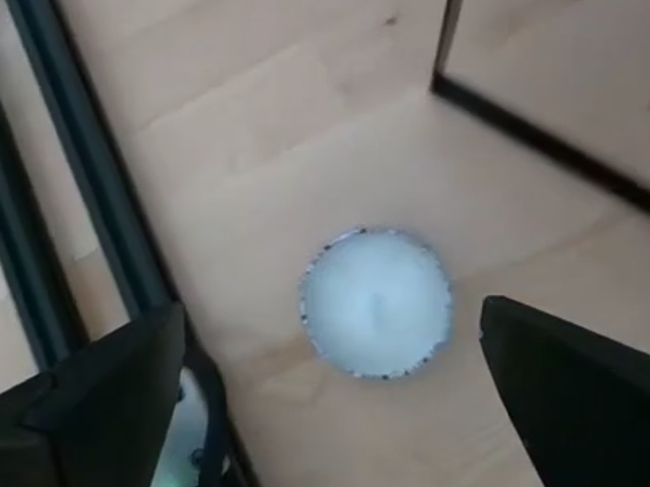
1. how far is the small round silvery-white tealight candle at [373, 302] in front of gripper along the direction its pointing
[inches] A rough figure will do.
3in.
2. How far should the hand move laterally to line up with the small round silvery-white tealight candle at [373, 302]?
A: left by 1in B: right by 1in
B
